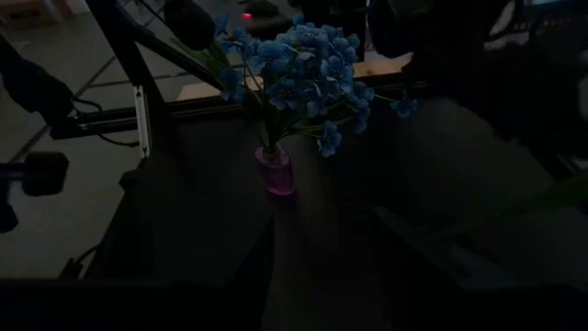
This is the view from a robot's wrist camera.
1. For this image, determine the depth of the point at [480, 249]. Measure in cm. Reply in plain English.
The point at [480, 249] has a depth from the camera of 39.1 cm.
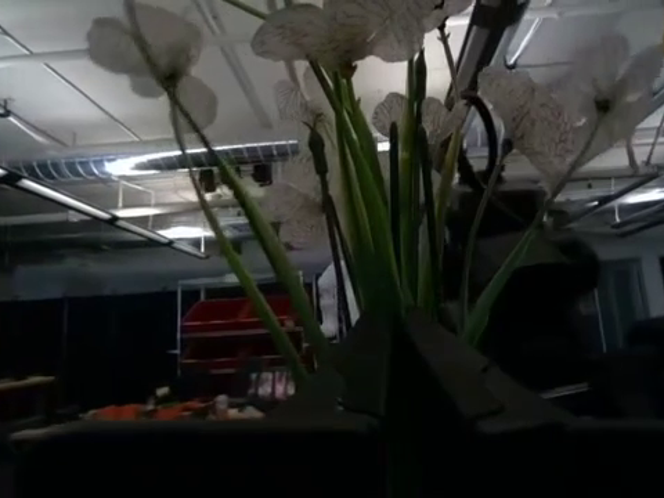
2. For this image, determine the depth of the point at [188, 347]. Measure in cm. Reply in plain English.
The point at [188, 347] has a depth from the camera of 395.7 cm.
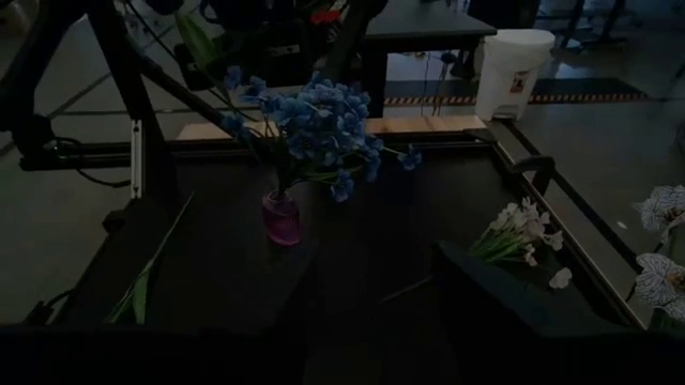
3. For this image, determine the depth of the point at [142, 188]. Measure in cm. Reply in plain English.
The point at [142, 188] has a depth from the camera of 66.5 cm.
